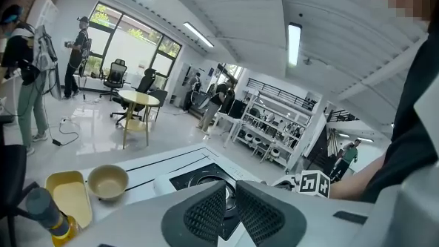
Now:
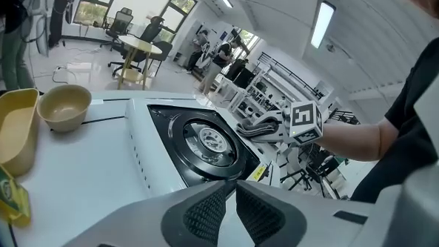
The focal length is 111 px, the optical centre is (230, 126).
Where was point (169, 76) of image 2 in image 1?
[168, 120]
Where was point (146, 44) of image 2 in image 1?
[144, 95]
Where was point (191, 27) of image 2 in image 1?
[180, 69]
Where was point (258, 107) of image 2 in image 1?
[256, 132]
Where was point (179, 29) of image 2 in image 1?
[170, 73]
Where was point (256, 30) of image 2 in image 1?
[238, 61]
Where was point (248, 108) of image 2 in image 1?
[247, 135]
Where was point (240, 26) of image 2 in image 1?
[224, 61]
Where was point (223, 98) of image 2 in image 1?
[221, 130]
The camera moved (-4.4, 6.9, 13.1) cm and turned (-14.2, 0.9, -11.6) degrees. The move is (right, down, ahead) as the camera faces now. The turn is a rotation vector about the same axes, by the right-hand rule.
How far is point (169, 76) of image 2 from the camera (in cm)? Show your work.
Match in image 1: (168, 120)
Lens distortion: too large to triangulate
Estimated depth ~ 264.6 cm
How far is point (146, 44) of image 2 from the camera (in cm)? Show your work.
Match in image 1: (144, 95)
Lens distortion: too large to triangulate
Estimated depth ~ 113.7 cm
